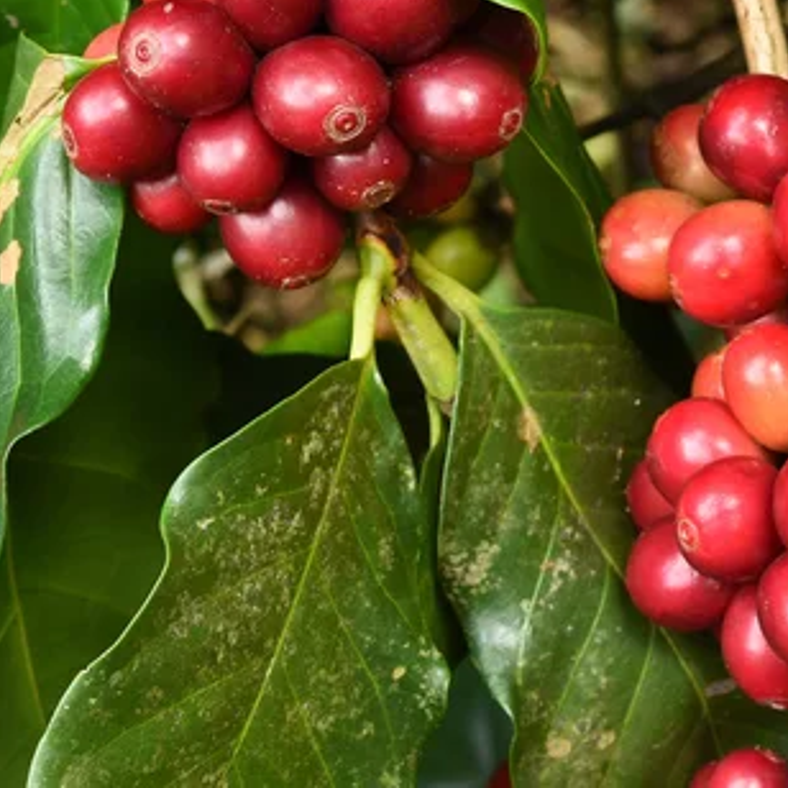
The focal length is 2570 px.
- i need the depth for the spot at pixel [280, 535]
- About 27.6 centimeters.
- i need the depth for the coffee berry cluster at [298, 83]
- About 26.0 centimeters.
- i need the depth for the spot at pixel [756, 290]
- About 28.0 centimeters.
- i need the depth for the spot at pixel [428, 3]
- About 26.1 centimeters.
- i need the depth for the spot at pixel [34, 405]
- About 27.7 centimeters.
